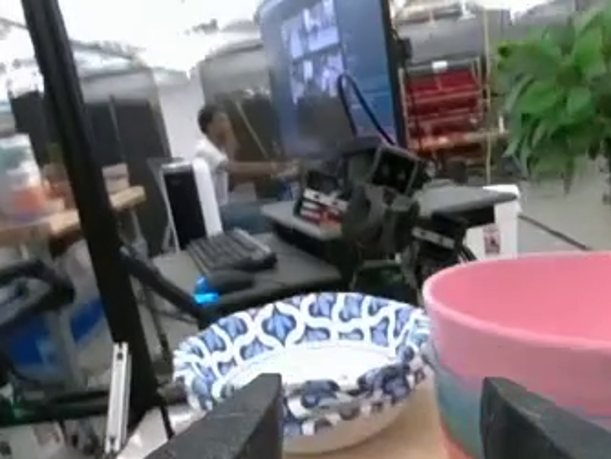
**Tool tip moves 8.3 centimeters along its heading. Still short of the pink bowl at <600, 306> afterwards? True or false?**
True.

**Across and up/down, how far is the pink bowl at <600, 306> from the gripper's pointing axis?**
You'd move 13.7 centimeters to the right and 5.9 centimeters down.

